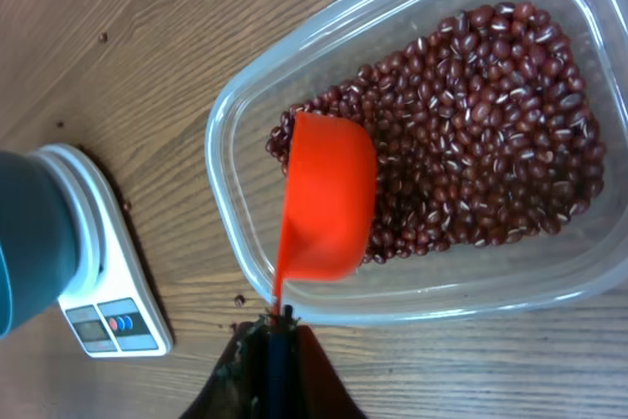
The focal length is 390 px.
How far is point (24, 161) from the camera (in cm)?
31.8
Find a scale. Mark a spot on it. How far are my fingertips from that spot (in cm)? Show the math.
Where the fingertips would meet: at (284, 344), depth: about 9.5 cm
Scale: at (112, 315), depth: about 37.1 cm
Forward = object depth - fingertip depth = 37.1 - 9.5 = 27.6 cm
Right of the fingertips: about -16.6 cm
Down from the fingertips: about 7.4 cm
Straight-line distance = sqrt(forward^2 + right^2 + down^2) = sqrt(27.6^2 + (-16.6)^2 + 7.4^2) = 33.0 cm
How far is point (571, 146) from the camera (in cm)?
13.6
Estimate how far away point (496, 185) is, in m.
0.156
